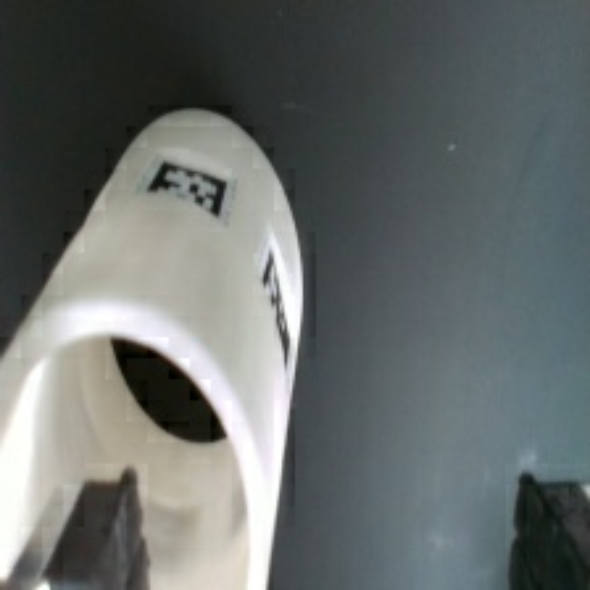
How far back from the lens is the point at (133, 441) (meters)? 0.17 m
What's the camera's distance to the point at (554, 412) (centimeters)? 20 cm
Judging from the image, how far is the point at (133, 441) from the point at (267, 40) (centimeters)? 10 cm
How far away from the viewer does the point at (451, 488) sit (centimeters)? 20 cm
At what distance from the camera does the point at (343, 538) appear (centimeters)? 20 cm
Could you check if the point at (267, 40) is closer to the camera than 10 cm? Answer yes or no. No
